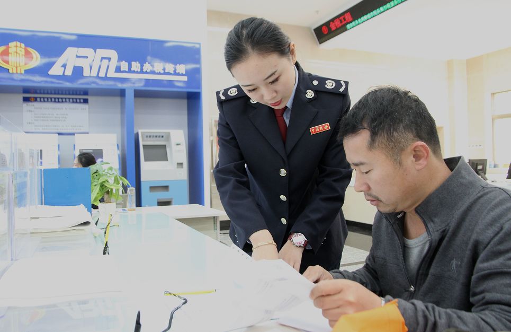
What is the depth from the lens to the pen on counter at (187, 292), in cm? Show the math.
Opposite edges: (164, 293), (215, 291)
True span parallel to the image plane ≈ 12.7 cm
Apparent span = √((215 − 164)² + (293 − 291)²) = 51 px
Focal length ≈ 400 px
Depth = focal length × true span ÷ apparent span = 400 × 12.7 ÷ 51 = 99.6 cm
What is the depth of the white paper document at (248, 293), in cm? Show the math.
Opposite edges: (179, 311), (304, 278)
True span parallel to the image plane ≈ 24.2 cm
Apparent span = √((304 − 179)² + (311 − 278)²) = 129 px
Depth = focal length × true span ÷ apparent span = 400 × 24.2 ÷ 129 = 75.0 cm
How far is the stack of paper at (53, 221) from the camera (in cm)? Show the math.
Opposite edges: (15, 219), (92, 218)
True span parallel to the image plane ≈ 36.0 cm
Apparent span = √((92 − 15)² + (219 − 218)²) = 77 px
Depth = focal length × true span ÷ apparent span = 400 × 36.0 ÷ 77 = 187.0 cm
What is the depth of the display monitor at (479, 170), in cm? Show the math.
Opposite edges: (484, 158), (484, 180)
True span parallel to the image plane ≈ 33.4 cm
Apparent span = 180 − 158 = 22 px
Depth = focal length × true span ÷ apparent span = 400 × 33.4 ÷ 22 = 607.3 cm
